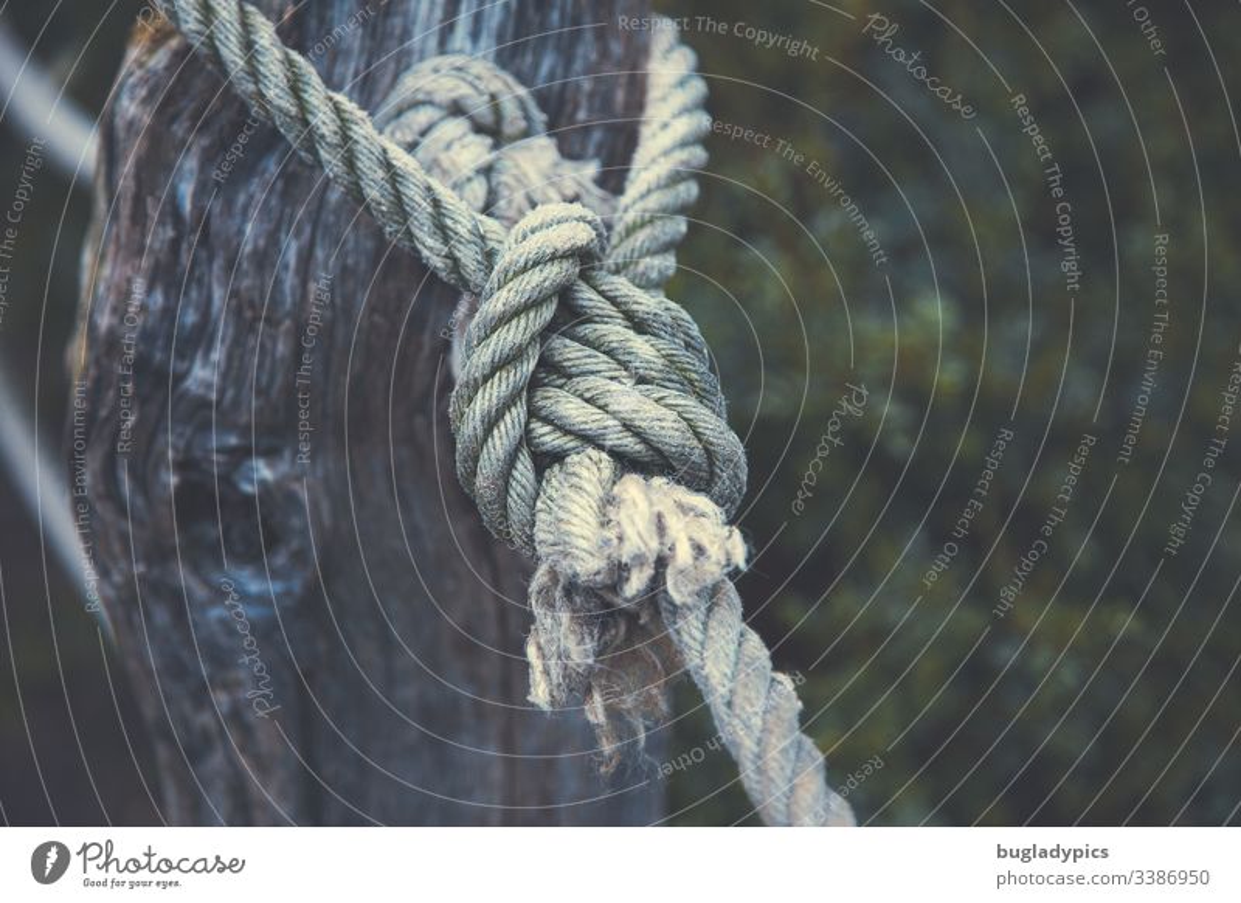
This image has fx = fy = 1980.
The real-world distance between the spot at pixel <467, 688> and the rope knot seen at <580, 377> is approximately 19.0 centimetres.
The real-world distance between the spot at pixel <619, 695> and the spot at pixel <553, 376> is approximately 9.4 centimetres.
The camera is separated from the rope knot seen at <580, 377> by 55.8 centimetres.
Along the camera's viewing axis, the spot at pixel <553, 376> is 56.2 centimetres out.
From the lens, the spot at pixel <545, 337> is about 56.3 centimetres away.
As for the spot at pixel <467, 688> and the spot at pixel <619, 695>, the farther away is the spot at pixel <467, 688>.
